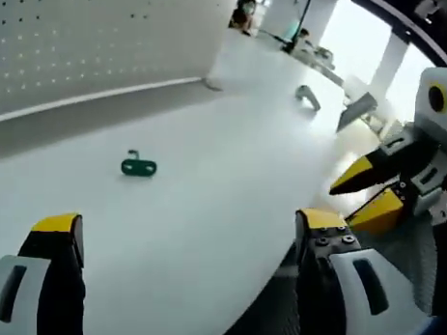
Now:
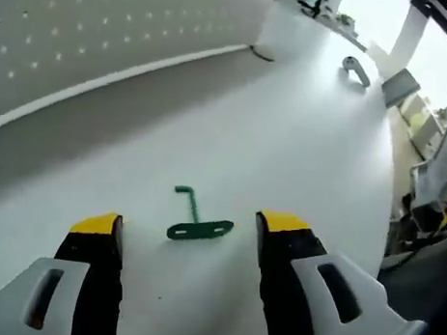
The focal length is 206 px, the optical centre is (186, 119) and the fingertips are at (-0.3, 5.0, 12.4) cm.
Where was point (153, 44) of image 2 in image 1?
[118, 72]
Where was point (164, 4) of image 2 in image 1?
[126, 44]
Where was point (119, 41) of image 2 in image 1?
[90, 70]
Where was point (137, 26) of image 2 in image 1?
[104, 60]
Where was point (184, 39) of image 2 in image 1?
[143, 71]
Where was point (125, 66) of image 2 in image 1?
[93, 90]
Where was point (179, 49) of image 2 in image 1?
[138, 79]
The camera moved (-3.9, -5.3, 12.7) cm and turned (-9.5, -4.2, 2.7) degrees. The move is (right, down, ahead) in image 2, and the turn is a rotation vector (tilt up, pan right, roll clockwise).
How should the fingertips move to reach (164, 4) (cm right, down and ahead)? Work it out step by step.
Match in image 1: (126, 44)
Lens distortion: too large to triangulate
Depth by eye ≈ 20.3 cm
Right of the camera ≈ -2.5 cm
Down from the camera ≈ -12.8 cm
Offset = (right, down, depth) - fingertips = (-2.5, -12.8, 20.3) - (-0.3, 5.0, 12.4) = (-2.2, -17.8, 7.9) cm
Would the fingertips close on that exact spot? no
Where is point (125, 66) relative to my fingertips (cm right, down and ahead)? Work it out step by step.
Match in image 1: (93, 90)
Lens distortion: too large to triangulate
Depth by eye ≈ 22.9 cm
Right of the camera ≈ -7.1 cm
Down from the camera ≈ -6.3 cm
Offset = (right, down, depth) - fingertips = (-7.1, -6.3, 22.9) - (-0.3, 5.0, 12.4) = (-6.8, -11.3, 10.5) cm
Would the fingertips close on that exact spot? no
